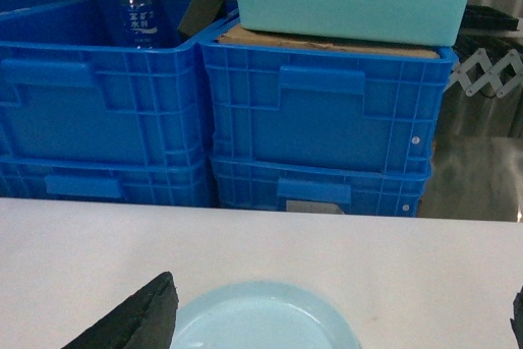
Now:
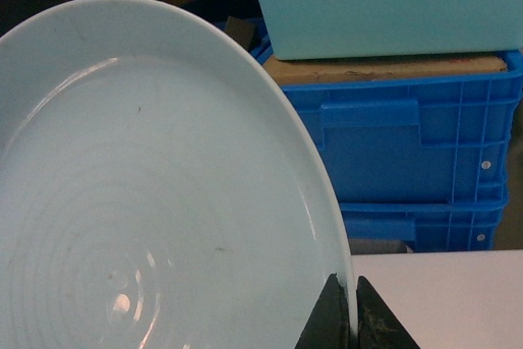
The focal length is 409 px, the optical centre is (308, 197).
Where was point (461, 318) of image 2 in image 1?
[383, 264]
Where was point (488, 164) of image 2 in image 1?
[418, 139]
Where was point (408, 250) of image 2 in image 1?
[343, 213]
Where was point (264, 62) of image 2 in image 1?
[229, 28]
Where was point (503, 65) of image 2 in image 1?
[436, 55]
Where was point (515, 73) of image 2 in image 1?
[445, 60]
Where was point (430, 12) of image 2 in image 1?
[382, 3]
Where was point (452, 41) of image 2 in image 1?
[397, 31]
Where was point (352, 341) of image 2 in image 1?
on the gripper
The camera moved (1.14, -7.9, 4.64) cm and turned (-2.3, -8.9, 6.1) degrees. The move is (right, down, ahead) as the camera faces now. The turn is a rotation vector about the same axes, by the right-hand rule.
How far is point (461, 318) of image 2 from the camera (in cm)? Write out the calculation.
In image 1: (383, 264)
Lens distortion: small
With the camera's turn undone = (383, 264) rotated by (2.3, 8.9, -6.1) degrees = (457, 238)
Shift in y = 238 − 318 = -80 px
Pixels from centre = 238 − 197 = 41 px
Depth = (focal length × move down − pixels from centre × move ahead) / shift = (409 × (-7.9) − 41 × 4.64) / (-80) = (-3231.1 − 190.24) / (-80) = -3421.34 / (-80) = 42.8 cm
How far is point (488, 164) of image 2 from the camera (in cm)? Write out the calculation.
In image 1: (418, 139)
Lens distortion: small
With the camera's turn undone = (418, 139) rotated by (2.3, 8.9, -6.1) degrees = (482, 103)
Shift in y = 103 − 164 = -61 px
Pixels from centre = 103 − 197 = -94 px
Depth = (focal length × move down − pixels from centre × move ahead) / shift = (409 × (-7.9) − (-94) × 4.64) / (-61) = (-3231.1 − (-436.16)) / (-61) = -2794.94 / (-61) = 45.8 cm
